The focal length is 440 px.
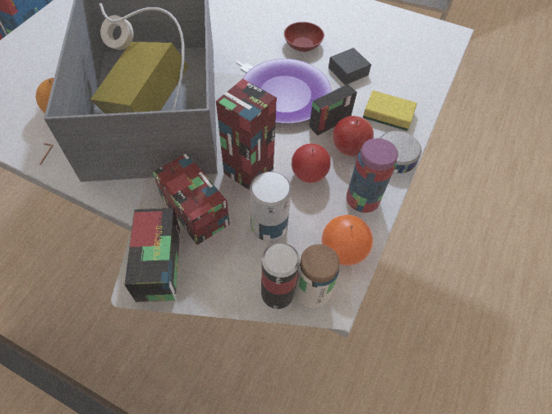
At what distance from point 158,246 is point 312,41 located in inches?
26.00

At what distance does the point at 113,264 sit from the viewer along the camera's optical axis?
5.444 ft

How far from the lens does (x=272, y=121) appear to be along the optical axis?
0.73 meters

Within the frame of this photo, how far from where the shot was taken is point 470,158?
1995 mm

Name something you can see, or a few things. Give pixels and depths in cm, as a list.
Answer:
- bowl (303,36): 107.4 cm
- jar (371,174): 71.1 cm
- box (246,131): 69.4 cm

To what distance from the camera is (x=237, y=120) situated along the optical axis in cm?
68.8

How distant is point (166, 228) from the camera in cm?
69.7

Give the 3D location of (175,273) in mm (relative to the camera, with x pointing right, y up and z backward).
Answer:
(-164, -108, -714)

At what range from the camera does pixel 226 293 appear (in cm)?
71.8

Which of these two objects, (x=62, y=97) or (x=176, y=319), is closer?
(x=62, y=97)

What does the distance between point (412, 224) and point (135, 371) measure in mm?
1178

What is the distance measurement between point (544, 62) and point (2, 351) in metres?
2.71

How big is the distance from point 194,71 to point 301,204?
42.6cm

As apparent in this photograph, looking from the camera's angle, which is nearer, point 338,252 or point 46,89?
point 338,252

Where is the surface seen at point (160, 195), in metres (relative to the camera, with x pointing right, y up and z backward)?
(-0.212, 0.022, -0.804)

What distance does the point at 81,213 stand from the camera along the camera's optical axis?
1775mm

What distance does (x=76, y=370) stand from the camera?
1449mm

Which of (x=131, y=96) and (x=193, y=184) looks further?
(x=131, y=96)
